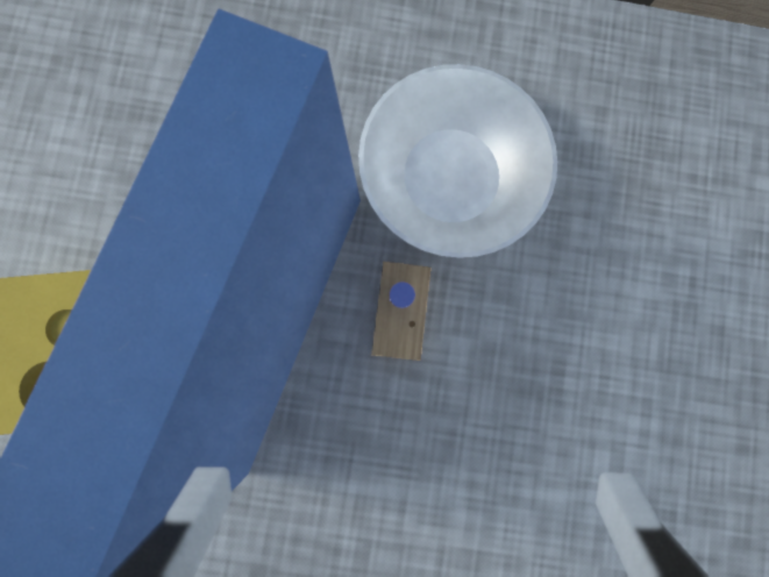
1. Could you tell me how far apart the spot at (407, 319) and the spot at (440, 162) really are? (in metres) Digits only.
0.114
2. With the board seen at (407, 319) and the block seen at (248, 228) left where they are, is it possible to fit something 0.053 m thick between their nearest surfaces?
nope
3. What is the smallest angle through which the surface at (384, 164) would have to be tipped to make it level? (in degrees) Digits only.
50
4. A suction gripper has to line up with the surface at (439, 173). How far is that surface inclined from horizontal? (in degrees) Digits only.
0
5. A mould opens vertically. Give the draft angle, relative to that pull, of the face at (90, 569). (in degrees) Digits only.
89
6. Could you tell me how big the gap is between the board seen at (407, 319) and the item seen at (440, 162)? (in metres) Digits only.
0.015
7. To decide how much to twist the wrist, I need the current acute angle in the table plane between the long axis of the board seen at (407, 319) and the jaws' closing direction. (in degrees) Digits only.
84
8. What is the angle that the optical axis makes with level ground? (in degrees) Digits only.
86
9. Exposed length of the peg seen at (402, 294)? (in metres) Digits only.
0.012
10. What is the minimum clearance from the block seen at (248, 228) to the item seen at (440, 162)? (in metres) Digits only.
0.003
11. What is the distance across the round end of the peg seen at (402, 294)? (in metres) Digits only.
0.016
